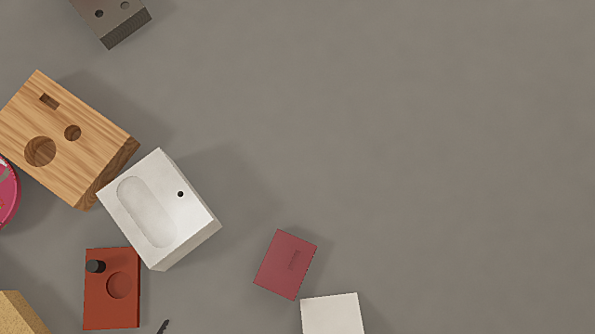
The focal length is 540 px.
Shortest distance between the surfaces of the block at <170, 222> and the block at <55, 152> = 0.8 inches
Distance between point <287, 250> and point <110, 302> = 8.3 inches
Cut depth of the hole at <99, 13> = 0.3 inches
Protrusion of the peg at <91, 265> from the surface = 0.9 inches
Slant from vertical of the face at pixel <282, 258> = 90°
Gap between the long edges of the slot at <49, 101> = 0.4 inches
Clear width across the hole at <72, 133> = 0.8 inches
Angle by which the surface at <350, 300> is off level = 26°
